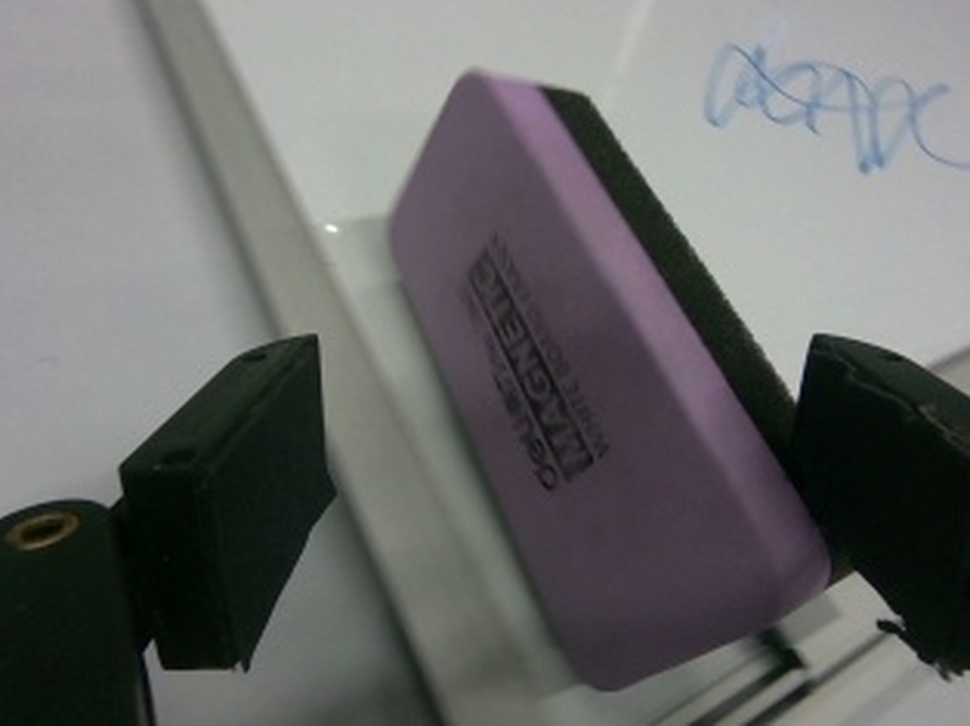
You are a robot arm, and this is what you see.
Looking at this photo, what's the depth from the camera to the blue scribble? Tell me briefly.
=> Around 10.5 inches.
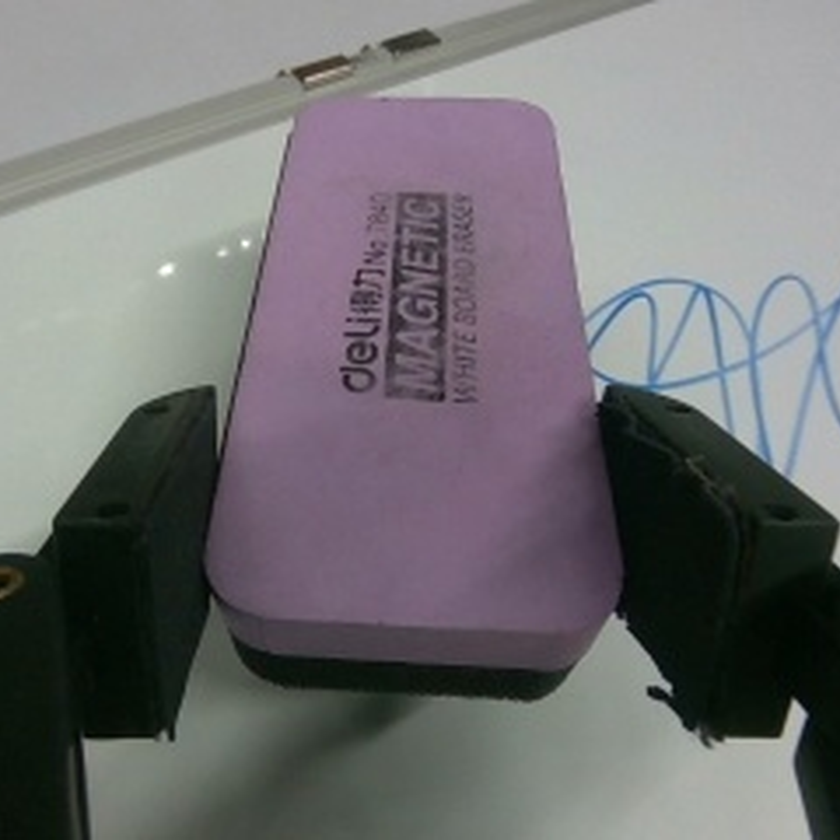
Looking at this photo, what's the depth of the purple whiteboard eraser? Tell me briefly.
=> Around 3.4 inches.
